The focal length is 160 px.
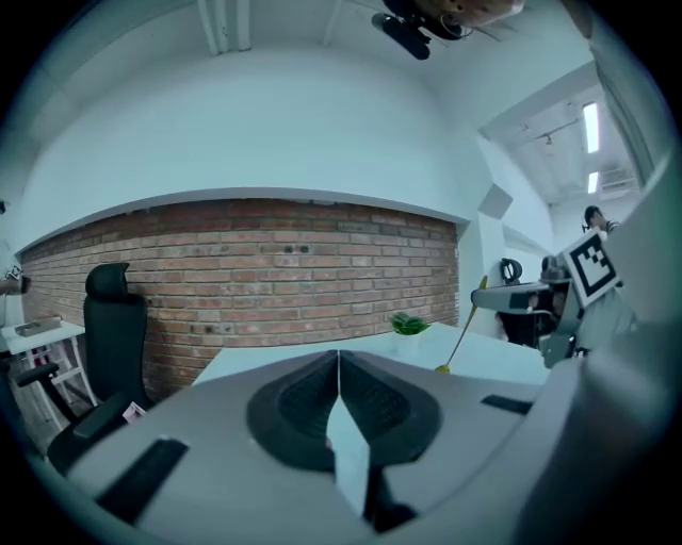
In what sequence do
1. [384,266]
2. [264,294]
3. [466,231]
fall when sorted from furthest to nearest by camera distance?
[466,231] → [384,266] → [264,294]

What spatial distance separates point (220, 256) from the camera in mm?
602

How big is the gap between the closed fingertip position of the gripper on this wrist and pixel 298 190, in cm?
63.3

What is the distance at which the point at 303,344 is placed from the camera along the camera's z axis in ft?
2.26

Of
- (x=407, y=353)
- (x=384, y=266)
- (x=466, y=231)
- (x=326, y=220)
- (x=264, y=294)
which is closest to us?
(x=407, y=353)

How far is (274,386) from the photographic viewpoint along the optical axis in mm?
61

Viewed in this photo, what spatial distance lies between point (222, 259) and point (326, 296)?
1.625 ft

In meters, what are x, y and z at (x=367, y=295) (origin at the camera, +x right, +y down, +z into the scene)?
(0.135, 0.113, 0.789)

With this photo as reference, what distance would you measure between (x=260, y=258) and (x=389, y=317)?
70.1cm

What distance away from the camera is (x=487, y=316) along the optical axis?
0.80 metres

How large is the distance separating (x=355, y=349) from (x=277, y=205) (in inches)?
28.42

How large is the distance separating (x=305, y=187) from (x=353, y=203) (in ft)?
0.94

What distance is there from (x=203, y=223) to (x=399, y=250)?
98.4 centimetres

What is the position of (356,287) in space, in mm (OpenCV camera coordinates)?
(80, 73, 775)

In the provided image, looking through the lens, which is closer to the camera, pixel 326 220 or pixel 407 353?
pixel 407 353

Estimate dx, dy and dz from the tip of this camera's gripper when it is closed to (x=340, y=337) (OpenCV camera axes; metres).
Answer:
(-0.005, 0.261, 0.632)

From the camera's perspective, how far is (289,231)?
690 mm

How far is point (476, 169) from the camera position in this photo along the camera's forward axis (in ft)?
2.47

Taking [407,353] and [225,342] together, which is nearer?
[407,353]

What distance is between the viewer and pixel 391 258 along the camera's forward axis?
0.83 m

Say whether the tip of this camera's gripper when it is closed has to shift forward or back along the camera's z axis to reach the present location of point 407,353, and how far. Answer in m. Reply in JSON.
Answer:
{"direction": "forward", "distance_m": 0.434}

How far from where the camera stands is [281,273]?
2.224 feet

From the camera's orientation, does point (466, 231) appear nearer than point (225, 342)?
No

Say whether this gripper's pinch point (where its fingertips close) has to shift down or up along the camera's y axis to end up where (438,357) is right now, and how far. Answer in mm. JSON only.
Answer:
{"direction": "down", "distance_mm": 265}

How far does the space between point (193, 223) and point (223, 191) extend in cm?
23.3

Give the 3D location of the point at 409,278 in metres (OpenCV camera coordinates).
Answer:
(0.395, 0.031, 0.866)

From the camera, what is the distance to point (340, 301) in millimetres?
749
